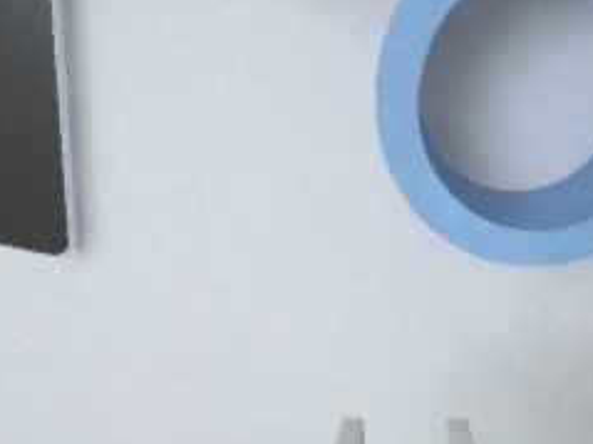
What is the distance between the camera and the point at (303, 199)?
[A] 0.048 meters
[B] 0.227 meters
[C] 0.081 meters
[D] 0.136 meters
[B] 0.227 meters
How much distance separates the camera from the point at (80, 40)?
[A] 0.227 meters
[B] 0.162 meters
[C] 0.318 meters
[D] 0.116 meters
[A] 0.227 meters
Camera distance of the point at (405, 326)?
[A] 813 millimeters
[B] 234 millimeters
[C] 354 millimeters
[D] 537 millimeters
[B] 234 millimeters
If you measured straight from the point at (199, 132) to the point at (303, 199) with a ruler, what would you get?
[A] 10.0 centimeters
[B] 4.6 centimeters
[B] 4.6 centimeters
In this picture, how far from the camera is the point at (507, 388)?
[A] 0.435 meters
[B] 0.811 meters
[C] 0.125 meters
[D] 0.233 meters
[D] 0.233 meters
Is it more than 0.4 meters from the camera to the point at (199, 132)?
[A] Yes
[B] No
[B] No
